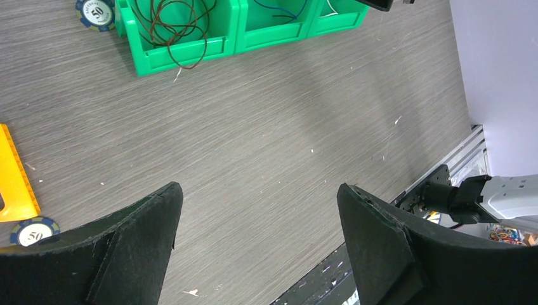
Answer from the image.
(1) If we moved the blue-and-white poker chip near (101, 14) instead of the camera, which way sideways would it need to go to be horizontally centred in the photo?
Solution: Right.
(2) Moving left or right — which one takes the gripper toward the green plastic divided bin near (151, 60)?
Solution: Left.
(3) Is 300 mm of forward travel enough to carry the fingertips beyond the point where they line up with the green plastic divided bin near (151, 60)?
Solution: Yep.
